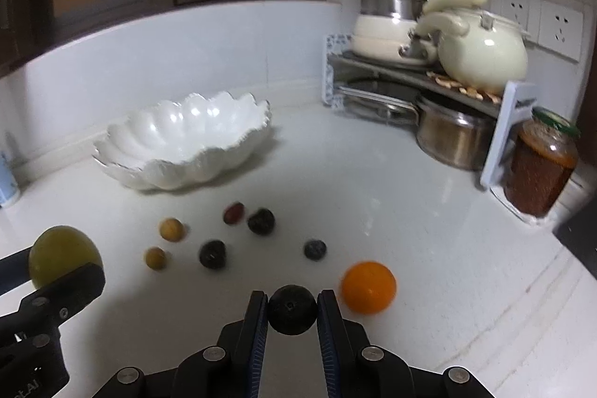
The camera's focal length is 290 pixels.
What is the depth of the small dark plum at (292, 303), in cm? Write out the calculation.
Actual size: about 2.2 cm
Edges: (292, 284), (292, 335)
Apparent size = 335 - 284 = 51 px
Distance = focal length * actual size / apparent size = 290 * 2.2 / 51 = 12.5 cm
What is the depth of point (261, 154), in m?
0.445
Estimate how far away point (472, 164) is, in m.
0.398
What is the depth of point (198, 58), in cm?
48.8
